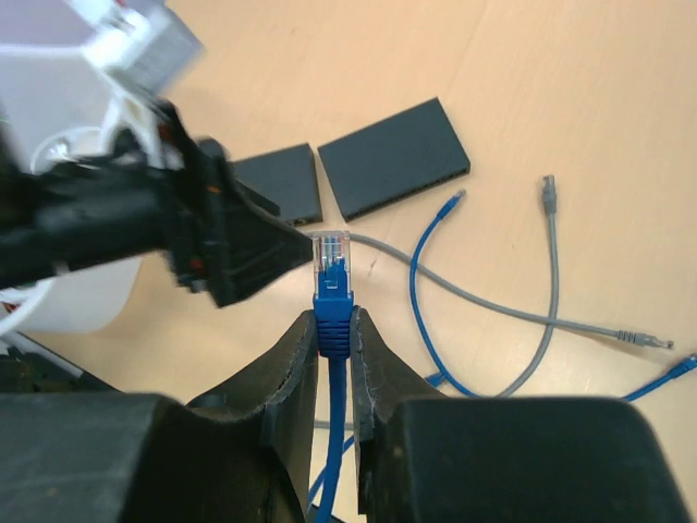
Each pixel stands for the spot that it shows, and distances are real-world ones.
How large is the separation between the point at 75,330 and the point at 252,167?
0.922ft

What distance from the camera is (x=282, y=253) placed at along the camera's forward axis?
0.29 metres

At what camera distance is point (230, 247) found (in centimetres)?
25.3

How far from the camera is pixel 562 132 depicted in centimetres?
49.3

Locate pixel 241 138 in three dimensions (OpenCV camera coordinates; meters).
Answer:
(-0.149, -0.171, 0.583)

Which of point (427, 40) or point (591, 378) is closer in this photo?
point (591, 378)

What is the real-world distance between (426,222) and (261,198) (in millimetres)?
223

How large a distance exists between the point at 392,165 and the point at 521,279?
0.628 feet

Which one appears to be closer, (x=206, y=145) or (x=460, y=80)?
(x=206, y=145)

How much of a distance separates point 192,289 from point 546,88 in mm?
472

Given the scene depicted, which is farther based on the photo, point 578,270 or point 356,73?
point 356,73

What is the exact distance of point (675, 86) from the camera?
480 mm

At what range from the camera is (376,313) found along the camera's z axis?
48.0 centimetres

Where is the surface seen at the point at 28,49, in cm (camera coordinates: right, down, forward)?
(-39.4, -26.3, 52.1)

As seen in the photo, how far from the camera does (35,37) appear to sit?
60.6 centimetres

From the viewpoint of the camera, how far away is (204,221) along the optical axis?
0.24 meters

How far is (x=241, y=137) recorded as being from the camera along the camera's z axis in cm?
58.3

